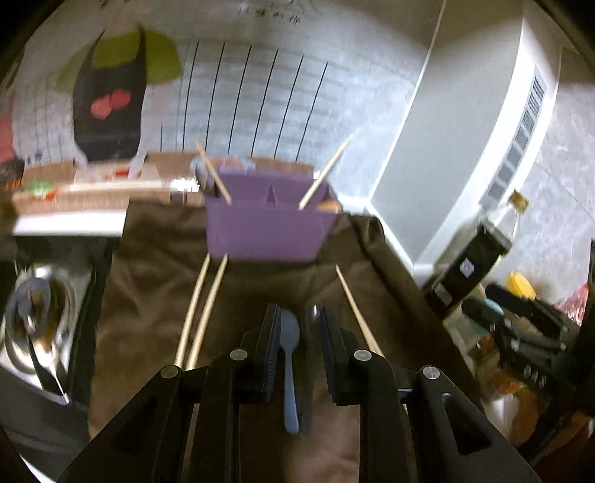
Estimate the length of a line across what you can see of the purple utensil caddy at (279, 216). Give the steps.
Real size: about 17.5 cm
Opposite edges: (207, 213), (335, 219)
Apparent size = sqrt((335 - 207)^2 + (219 - 213)^2) = 128 px
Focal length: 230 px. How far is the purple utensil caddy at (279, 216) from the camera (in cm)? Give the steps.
Depth = focal length * real size / apparent size = 230 * 17.5 / 128 = 31.4 cm
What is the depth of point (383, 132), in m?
0.381
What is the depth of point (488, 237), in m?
0.245
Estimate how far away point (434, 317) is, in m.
0.296
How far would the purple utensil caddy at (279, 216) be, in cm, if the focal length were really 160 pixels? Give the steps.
Depth = focal length * real size / apparent size = 160 * 17.5 / 128 = 21.9 cm
